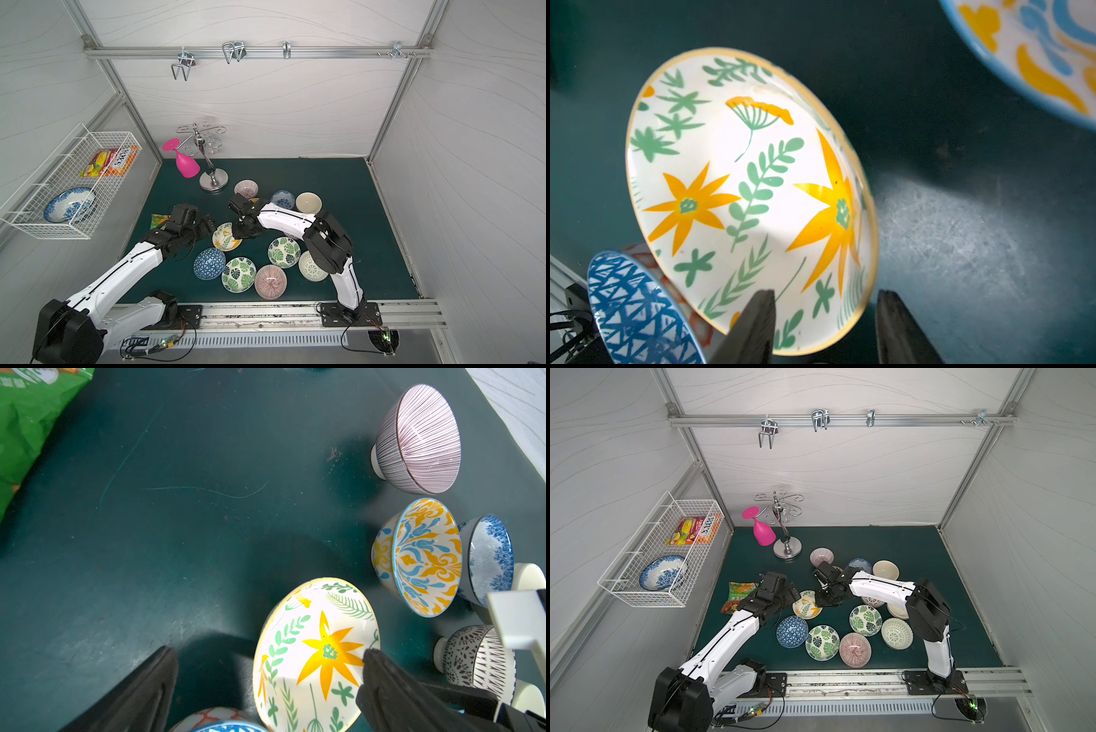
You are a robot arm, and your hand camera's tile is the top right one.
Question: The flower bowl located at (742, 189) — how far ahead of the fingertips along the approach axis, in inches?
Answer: approximately 2.6 in

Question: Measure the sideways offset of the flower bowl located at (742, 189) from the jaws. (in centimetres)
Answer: left 4.1 cm

